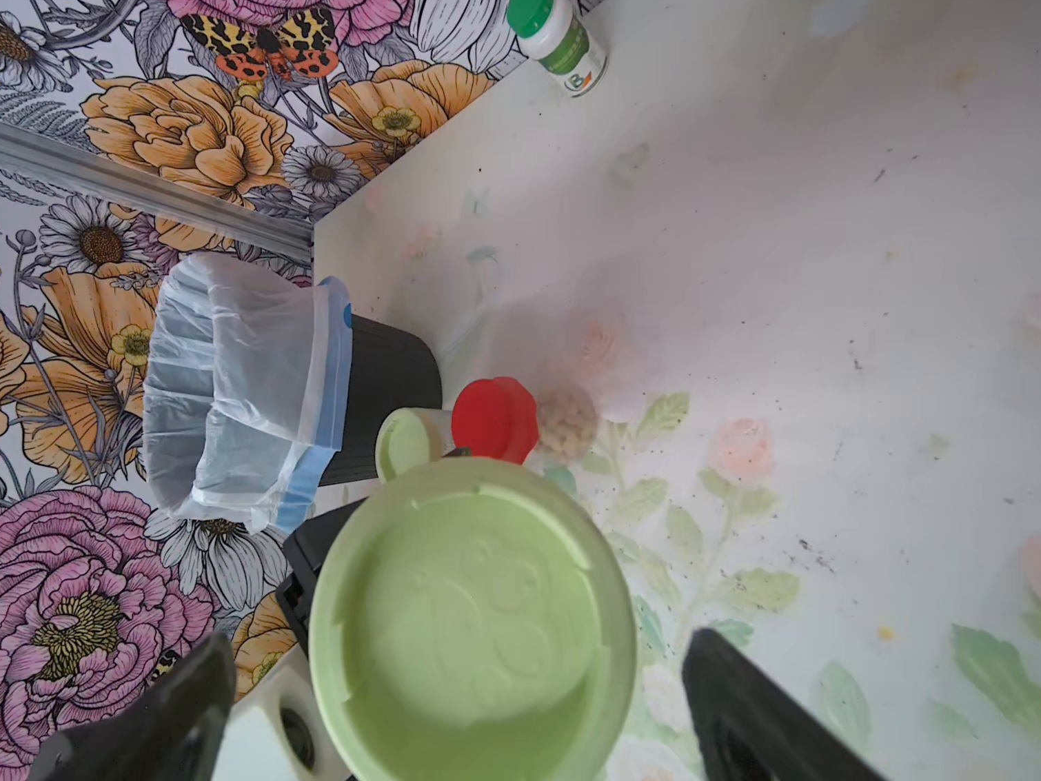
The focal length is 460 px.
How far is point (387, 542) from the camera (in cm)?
11.3
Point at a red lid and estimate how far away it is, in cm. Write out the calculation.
Location: (496, 429)
Endpoints: (453, 409), (537, 424)
Span in the image = sqrt((537 - 453)^2 + (424 - 409)^2) = 85 px
Real span: about 7.0 cm
Distance = focal length * real span / span in the image = 460 * 7.0 / 85 = 37.9 cm
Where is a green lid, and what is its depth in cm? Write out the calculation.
Location: (473, 630)
Endpoints: (310, 619), (633, 619)
Span in the image = 633 - 310 = 323 px
Real span: about 7.5 cm
Distance = focal length * real span / span in the image = 460 * 7.5 / 323 = 10.7 cm
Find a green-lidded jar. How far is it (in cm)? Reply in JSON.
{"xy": [556, 41], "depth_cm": 41.1}
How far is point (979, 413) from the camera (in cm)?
27.1
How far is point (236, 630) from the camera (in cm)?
72.9
